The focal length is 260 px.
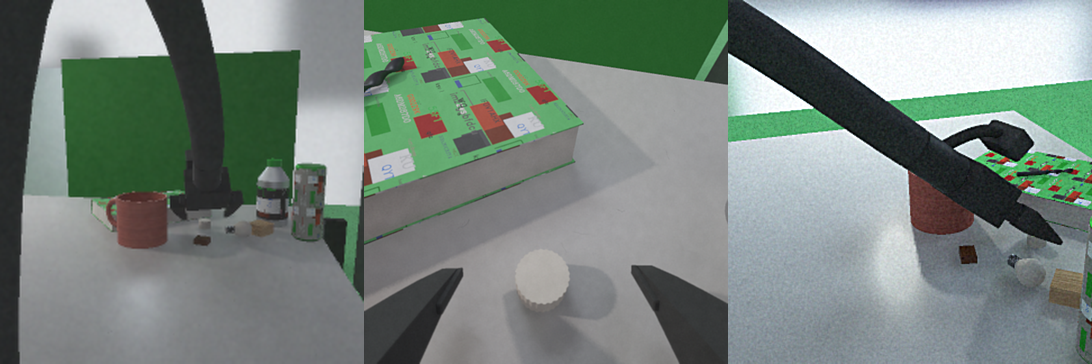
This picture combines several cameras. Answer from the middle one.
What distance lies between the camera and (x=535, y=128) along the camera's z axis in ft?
0.48

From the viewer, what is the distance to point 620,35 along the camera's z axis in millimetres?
502

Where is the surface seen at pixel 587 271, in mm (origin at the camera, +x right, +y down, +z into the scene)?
(21, 46, 134)

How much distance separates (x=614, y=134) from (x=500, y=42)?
115 mm

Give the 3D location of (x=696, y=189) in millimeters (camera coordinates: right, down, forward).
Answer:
(98, 5, 171)

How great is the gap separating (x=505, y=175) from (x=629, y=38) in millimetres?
480

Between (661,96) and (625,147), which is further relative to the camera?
(661,96)

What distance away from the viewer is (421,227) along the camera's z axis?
14.3cm

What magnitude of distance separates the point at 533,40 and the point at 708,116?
428 mm

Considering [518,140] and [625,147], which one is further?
[625,147]

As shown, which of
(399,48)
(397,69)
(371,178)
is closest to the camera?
(371,178)

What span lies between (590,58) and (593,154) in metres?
0.44

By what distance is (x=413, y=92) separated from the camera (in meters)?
0.16

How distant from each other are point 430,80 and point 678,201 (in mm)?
176

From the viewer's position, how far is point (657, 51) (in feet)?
1.68

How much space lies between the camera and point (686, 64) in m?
0.52

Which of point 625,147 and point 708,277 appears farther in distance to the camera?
point 625,147

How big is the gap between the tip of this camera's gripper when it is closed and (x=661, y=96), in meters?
0.20

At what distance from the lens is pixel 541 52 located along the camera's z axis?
21.86 inches

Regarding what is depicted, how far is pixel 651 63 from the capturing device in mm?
532

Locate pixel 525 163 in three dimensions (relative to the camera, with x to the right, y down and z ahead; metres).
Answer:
(-0.012, -0.011, 0.156)

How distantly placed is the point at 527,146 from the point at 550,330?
9.1 cm

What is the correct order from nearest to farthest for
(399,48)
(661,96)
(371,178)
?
(371,178), (399,48), (661,96)

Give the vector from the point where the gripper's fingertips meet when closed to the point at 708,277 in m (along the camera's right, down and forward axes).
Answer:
(0.083, 0.012, 0.023)

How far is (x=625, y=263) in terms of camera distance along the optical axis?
138mm

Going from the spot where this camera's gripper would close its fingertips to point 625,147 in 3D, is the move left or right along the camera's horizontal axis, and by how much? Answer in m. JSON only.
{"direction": "right", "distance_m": 0.057}
